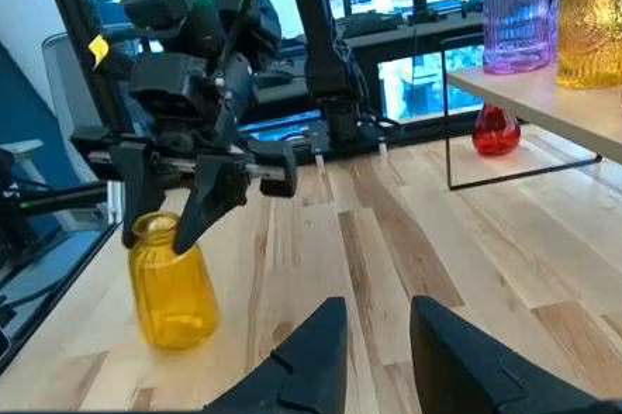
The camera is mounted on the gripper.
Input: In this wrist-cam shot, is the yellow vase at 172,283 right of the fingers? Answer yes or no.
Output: No.
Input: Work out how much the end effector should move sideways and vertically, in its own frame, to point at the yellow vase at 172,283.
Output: Left 5.3 inches / down 3.8 inches.
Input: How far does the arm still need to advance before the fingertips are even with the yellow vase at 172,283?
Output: 8.5 inches.
